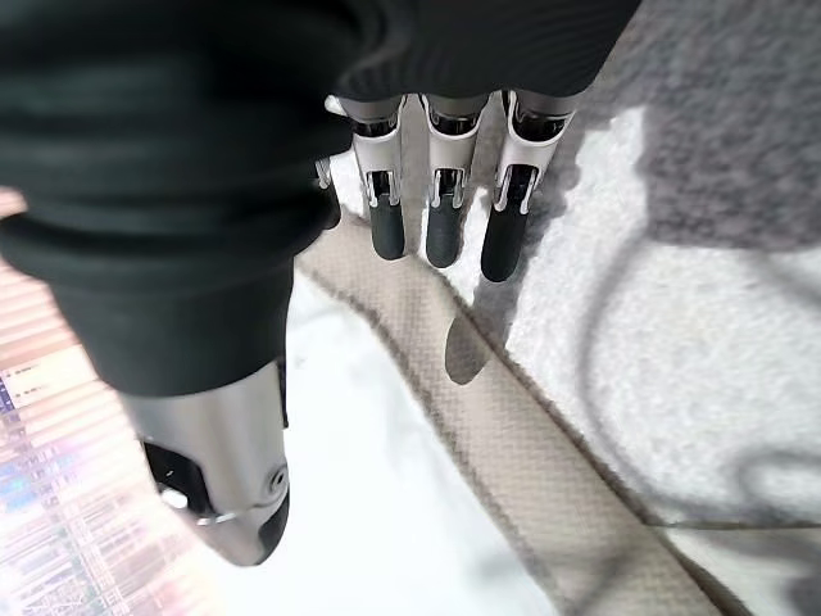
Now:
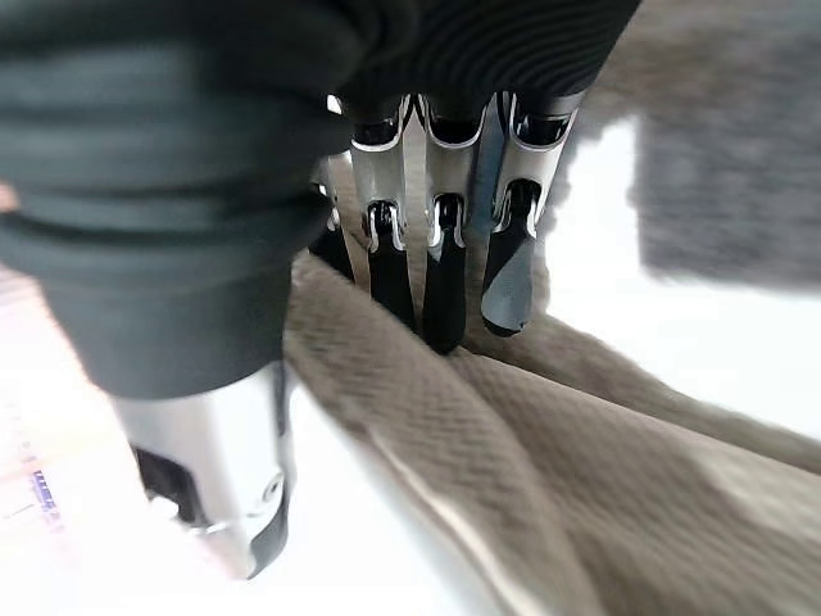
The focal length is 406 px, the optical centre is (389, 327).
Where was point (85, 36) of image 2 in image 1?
on the gripper
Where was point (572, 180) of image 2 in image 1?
[421, 225]
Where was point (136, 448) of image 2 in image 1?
on the gripper
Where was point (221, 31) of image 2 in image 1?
on the gripper
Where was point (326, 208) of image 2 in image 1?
on the gripper
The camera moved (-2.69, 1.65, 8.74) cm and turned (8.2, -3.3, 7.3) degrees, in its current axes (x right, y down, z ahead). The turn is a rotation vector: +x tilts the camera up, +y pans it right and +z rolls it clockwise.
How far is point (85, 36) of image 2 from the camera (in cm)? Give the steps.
Match in image 1: it moves with the camera, so can't triangulate
Estimated depth ≈ 3.6 cm
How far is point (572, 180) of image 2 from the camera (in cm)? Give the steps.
Match in image 1: (421, 225)
Lens distortion: small
With the camera's turn undone = (421, 225) rotated by (-8.2, 3.3, -7.3) degrees = (434, 280)
Disparity in x = 434 − 572 = -138 px
Pixels from centre = 434 − 389 = 45 px
Depth = (focal length × move right − pixels from centre × move ahead) ÷ disparity = (406 × (-2.69) − 45 × 8.74) ÷ (-138) = (-1092.14 − 393.3) ÷ (-138) = -1485.44 ÷ (-138) = 10.8 cm
